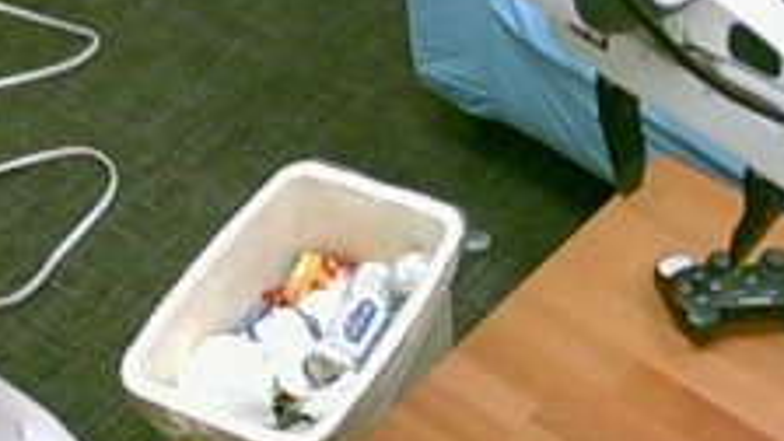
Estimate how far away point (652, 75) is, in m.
0.744
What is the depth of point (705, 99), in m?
0.722
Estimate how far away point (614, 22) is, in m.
0.569
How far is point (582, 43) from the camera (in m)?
0.777
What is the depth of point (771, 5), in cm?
64.8
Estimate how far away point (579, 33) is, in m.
0.774
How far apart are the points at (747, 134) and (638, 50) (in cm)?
7.9
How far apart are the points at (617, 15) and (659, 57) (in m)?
0.171
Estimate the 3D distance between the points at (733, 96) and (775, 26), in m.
0.069
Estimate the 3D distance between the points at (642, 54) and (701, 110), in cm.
4.6
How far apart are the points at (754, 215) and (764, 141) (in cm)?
6.6
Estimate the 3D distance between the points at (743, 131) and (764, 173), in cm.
3.1
